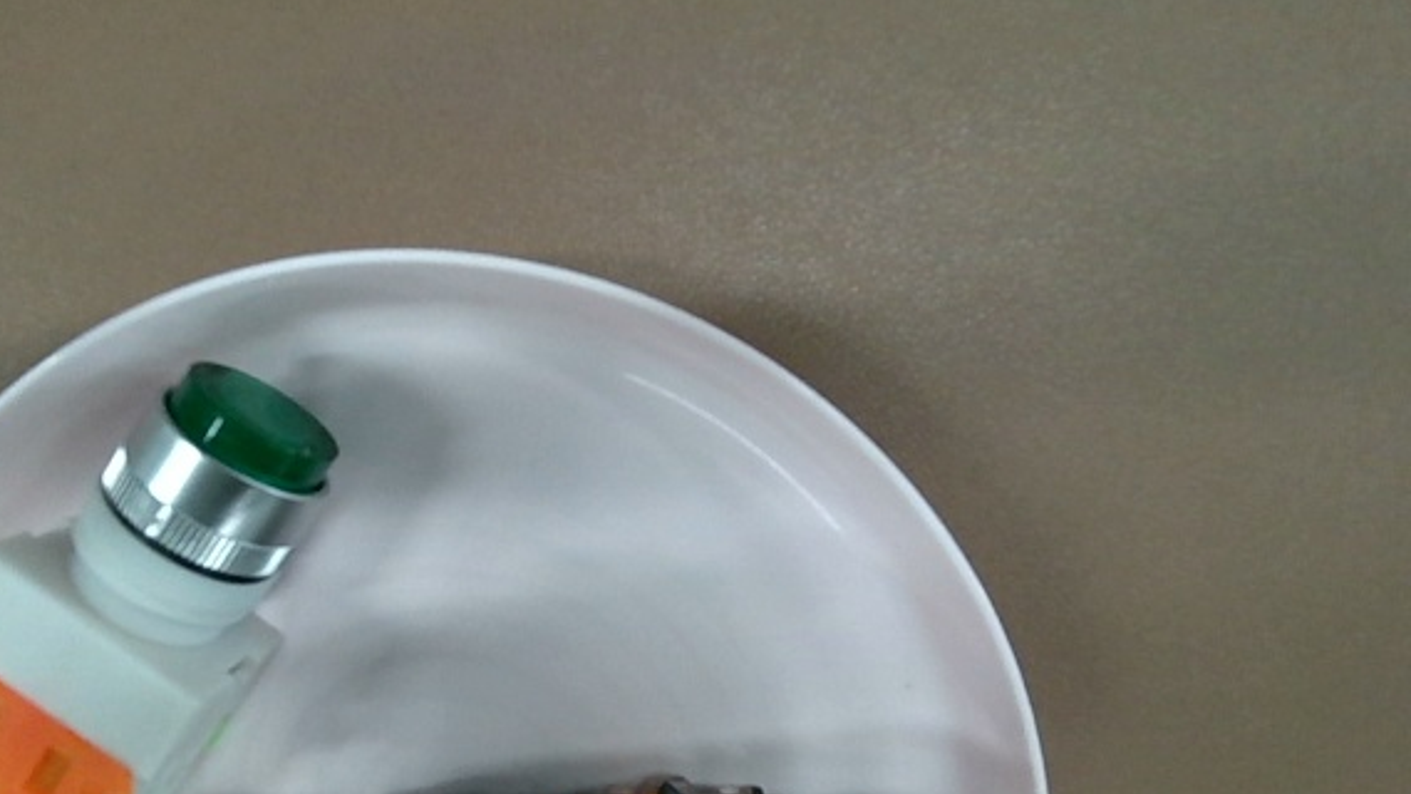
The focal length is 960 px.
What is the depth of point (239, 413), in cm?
12.8
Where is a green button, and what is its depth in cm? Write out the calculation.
Position in the image: (246, 425)
Edge pixels: (172, 388), (327, 466)
Size in the image = sqrt((327 - 172)^2 + (466 - 388)^2) = 174 px
Actual size ≈ 2.2 cm
Depth = focal length * actual size / size in the image = 960 * 2.2 / 174 = 12.1 cm
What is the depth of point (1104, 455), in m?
0.149
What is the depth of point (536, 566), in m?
0.151
